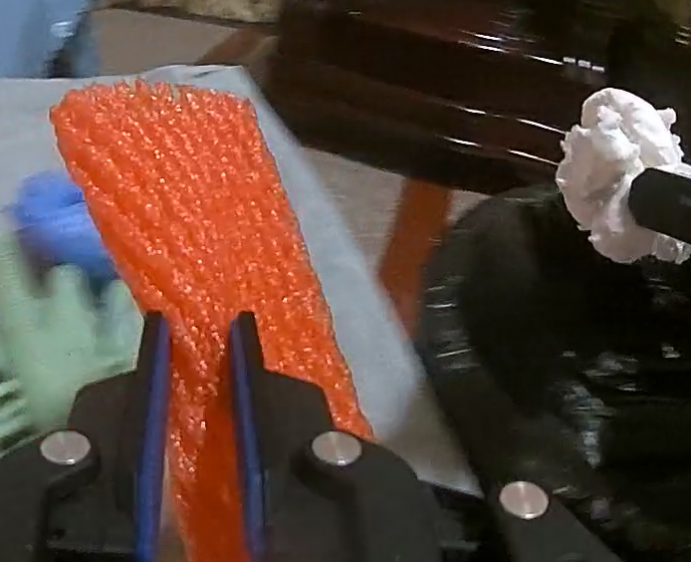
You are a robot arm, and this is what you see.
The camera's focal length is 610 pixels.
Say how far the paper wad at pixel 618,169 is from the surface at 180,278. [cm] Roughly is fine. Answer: 13 cm
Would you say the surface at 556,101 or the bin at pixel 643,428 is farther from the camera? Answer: The surface at 556,101
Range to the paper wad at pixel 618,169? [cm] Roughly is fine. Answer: 18 cm
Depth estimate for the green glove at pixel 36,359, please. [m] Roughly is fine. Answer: 0.24 m
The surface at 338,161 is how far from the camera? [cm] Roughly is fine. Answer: 146 cm
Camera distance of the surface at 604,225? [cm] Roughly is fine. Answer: 19 cm
